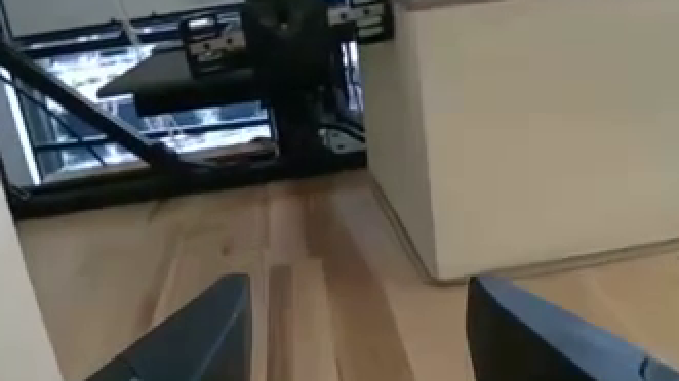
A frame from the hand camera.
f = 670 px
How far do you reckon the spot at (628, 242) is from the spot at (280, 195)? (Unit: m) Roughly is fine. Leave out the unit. 0.36
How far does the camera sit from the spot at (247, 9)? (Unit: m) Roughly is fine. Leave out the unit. 0.55
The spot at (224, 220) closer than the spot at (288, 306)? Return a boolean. False
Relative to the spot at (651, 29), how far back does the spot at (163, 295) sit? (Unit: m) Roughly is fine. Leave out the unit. 0.09
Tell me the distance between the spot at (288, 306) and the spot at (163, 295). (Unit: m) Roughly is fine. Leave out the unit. 0.11
